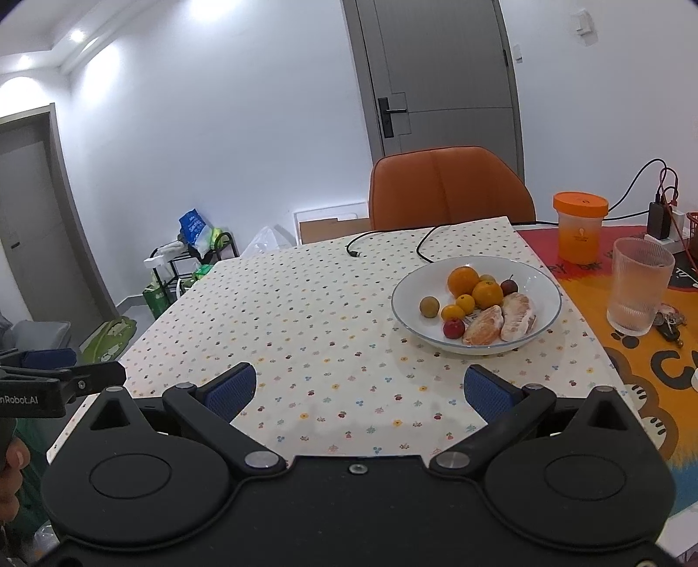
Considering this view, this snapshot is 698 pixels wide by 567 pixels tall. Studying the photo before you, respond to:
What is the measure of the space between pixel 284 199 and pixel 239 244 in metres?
0.466

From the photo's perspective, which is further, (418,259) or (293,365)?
(418,259)

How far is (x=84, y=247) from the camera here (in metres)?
1.989

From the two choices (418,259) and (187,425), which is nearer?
(187,425)

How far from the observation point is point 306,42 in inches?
57.02

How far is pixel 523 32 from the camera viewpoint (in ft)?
3.586

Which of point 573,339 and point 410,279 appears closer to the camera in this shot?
point 573,339

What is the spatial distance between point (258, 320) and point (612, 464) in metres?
0.482

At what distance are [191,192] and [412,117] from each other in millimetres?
1499

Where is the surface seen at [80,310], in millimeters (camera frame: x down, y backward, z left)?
(191, -2002, 2358)

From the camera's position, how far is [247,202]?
195.3cm

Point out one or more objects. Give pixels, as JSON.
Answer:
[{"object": "glass", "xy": [639, 288]}]

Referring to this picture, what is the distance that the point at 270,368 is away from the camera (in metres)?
0.375

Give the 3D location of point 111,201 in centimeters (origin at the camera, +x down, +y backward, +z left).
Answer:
(-70.3, -200.5, 199.6)

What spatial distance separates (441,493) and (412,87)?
1.897 m

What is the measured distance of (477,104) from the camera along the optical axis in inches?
60.27

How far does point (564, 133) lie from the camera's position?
3.554 ft

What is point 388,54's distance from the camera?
1.452m
